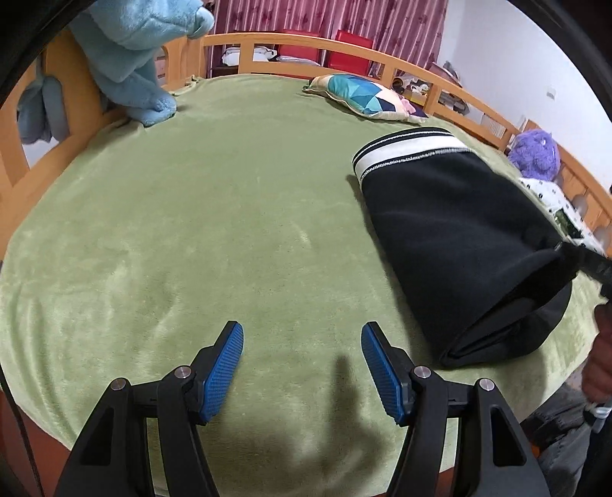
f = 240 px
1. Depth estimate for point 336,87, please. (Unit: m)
0.565 m or so.
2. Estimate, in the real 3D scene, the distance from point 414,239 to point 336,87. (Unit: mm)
It comes to 651 mm.
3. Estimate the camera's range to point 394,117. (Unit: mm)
Roughly 573 mm.
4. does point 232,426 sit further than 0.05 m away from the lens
Yes.
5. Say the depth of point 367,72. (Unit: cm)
I'd estimate 155.4 cm.
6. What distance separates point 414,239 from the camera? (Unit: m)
The depth is 0.178 m.
